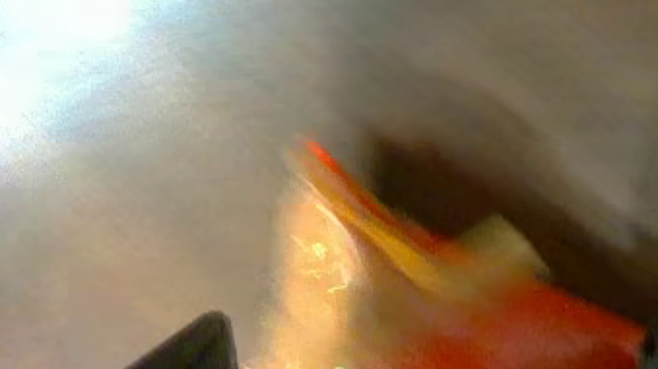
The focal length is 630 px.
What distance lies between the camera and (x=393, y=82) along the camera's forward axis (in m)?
0.113

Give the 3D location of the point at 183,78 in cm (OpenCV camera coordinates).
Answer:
(-3.0, -2.3, 14.0)

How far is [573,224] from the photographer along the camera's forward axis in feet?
0.347

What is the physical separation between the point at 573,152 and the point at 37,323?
175 mm

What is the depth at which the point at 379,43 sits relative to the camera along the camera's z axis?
0.365ft

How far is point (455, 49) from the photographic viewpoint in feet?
0.342

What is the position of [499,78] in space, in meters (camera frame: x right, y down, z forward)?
(0.029, -0.018, 0.102)

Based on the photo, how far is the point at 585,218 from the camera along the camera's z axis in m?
0.104

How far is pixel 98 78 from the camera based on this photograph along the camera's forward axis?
15.4 centimetres

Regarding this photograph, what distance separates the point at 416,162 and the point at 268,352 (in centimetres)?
6.8

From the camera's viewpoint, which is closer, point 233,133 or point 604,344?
point 604,344

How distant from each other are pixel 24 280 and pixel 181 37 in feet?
0.354

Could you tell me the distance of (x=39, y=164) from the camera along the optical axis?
179 mm

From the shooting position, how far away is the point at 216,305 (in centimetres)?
16.5

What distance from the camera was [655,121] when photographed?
0.091 meters

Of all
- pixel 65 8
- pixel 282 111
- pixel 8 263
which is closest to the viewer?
pixel 282 111

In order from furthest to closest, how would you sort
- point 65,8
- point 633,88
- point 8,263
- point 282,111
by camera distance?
point 8,263, point 65,8, point 282,111, point 633,88

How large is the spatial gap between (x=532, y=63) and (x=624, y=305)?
0.152ft

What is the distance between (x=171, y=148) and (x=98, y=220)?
1.51 inches

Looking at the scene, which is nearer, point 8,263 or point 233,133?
point 233,133

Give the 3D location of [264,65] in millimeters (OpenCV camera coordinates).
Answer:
(-12, -24, 127)

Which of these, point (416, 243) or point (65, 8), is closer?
point (416, 243)

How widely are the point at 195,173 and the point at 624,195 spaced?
3.67 inches
